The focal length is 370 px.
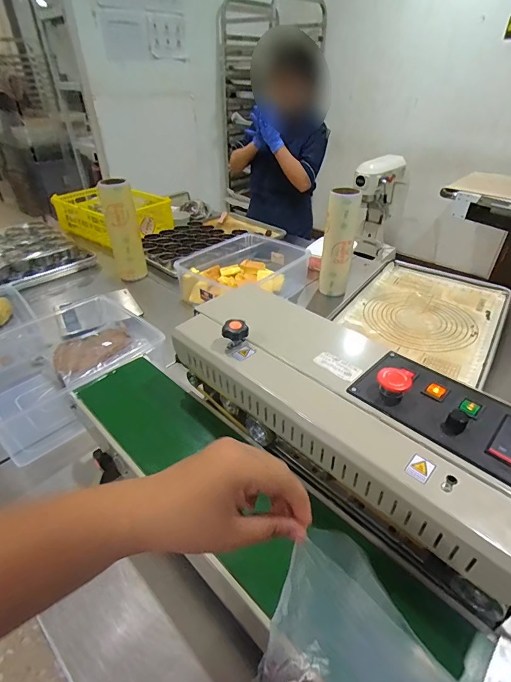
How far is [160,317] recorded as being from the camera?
1.155 m

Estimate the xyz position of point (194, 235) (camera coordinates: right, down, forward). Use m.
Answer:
(-0.248, -0.427, 1.479)

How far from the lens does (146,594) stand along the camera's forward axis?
50.9 cm

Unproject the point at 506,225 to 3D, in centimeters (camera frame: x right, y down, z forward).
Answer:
(161.2, -73.8, 234.8)

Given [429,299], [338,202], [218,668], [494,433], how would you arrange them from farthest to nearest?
[429,299], [338,202], [218,668], [494,433]

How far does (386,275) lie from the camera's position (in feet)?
4.123

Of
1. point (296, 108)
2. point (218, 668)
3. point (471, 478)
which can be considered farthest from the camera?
point (296, 108)

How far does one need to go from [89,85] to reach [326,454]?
279.9 centimetres

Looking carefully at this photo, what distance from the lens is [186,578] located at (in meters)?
0.524

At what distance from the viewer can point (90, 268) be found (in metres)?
1.301

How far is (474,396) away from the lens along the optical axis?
1.453 feet

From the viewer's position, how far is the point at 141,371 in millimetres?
697

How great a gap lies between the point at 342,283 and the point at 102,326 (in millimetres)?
728

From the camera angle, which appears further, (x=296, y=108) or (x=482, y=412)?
(x=296, y=108)

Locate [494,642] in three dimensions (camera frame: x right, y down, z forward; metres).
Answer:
(0.228, 0.287, 0.348)

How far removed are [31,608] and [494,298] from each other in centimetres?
127.8

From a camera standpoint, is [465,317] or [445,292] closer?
[465,317]

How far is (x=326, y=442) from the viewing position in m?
0.411

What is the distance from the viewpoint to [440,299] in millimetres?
1139

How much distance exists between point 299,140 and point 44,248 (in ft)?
3.411

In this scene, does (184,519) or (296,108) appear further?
(296,108)

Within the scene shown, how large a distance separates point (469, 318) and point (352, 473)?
85.0 centimetres

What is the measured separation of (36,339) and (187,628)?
0.720m
